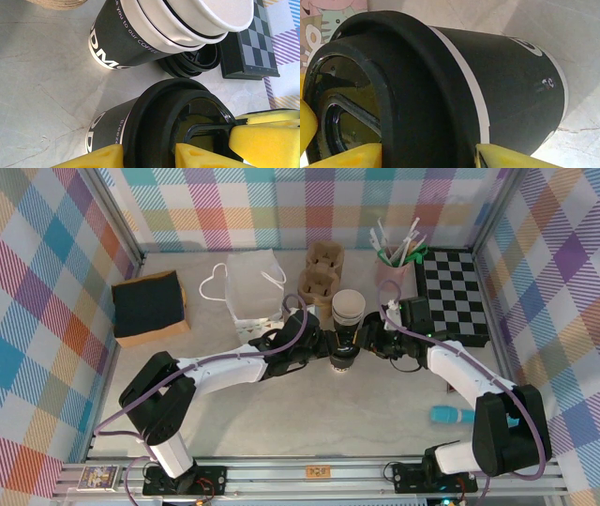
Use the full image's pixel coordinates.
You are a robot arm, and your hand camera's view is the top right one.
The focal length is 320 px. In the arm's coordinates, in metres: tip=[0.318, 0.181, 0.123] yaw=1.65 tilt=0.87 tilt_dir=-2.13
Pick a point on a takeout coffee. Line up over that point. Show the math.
Takeout coffee: at (494, 88)
Spot straight below the gripper: (430, 160)
Gap right in the image ≈ 0.002 m
Gap up in the image ≈ 0.018 m
Image right, in the arm's axes = (cos(yaw), sin(yaw)) = (cos(1.65), sin(1.65)) = (-0.079, 0.997)
Image up, in the arm's axes = (-sin(yaw), cos(yaw)) = (-0.997, -0.079)
Move = gap right · image right + gap up · image up = 0.002 · (-0.079, 0.997) + 0.018 · (-0.997, -0.079) = (-0.018, 0.001) m
Target = tip + move = (0.318, 0.181) + (-0.018, 0.001) = (0.300, 0.182) m
Distance to move = √((-0.018)² + 0.001²) = 0.018 m
Lined up already (within 0.02 m)? 0.018 < 0.02, so yes
